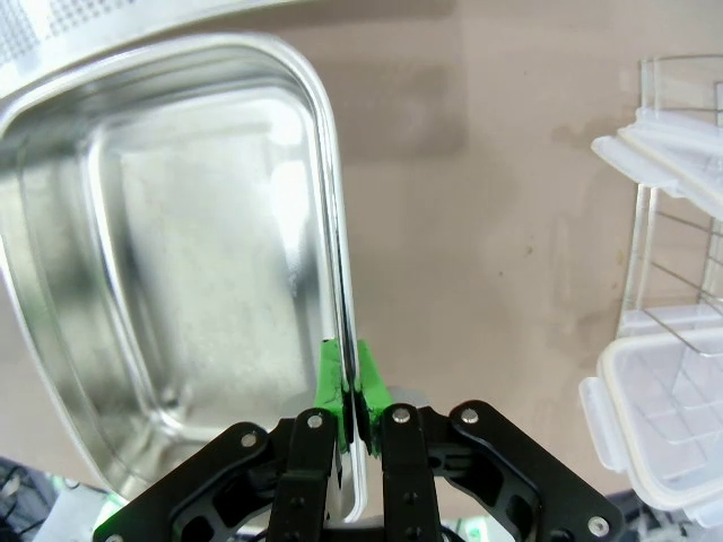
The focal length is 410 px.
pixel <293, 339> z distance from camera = 30.8 centimetres
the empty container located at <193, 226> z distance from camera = 27.7 centimetres
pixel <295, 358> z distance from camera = 31.4 centimetres
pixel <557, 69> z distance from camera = 23.1 centimetres
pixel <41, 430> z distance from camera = 39.0 centimetres
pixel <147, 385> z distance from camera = 32.6 centimetres
